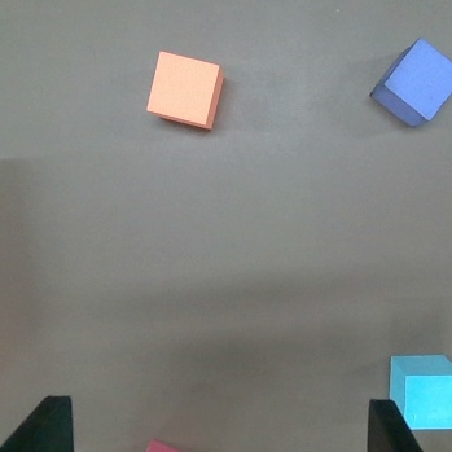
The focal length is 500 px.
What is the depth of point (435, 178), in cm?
55.8
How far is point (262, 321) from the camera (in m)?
0.571
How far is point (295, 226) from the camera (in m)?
0.562
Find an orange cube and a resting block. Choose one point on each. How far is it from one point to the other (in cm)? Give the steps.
Orange cube: pixel (185, 92), depth ≈ 48.8 cm
Resting block: pixel (424, 78), depth ≈ 48.8 cm
Difference in the image plane ≈ 23.3 cm
Depth difference = 48.8 − 48.8 = 0.0 cm
Straight-line distance = √(difference in the image plane² + depth difference²) = √(23.3² + 0.0²) = 23.3 cm
